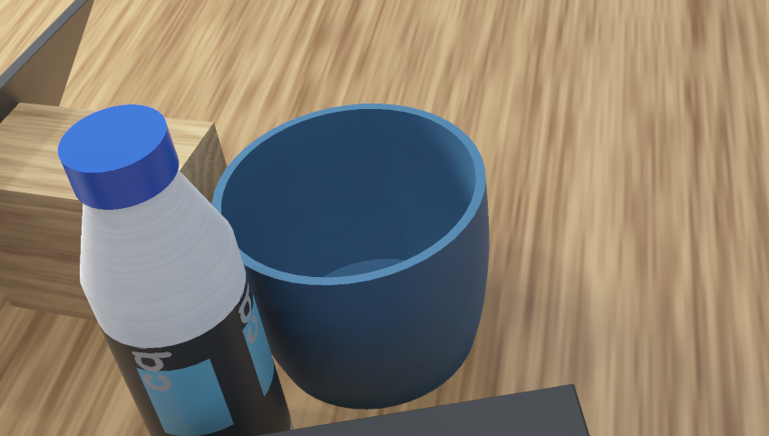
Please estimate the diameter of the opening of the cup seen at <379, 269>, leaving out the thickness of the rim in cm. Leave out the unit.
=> 9.1
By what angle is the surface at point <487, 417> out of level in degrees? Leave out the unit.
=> 0
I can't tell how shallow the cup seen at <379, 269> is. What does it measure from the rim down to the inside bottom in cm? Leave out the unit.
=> 7.3
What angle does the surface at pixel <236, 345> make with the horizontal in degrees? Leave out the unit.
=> 90
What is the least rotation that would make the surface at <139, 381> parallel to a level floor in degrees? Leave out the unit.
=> 90
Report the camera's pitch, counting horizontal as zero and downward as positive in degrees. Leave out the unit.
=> 41
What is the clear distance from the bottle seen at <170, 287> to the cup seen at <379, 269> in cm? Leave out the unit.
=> 0.4
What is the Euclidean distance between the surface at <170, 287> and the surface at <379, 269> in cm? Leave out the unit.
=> 15.7
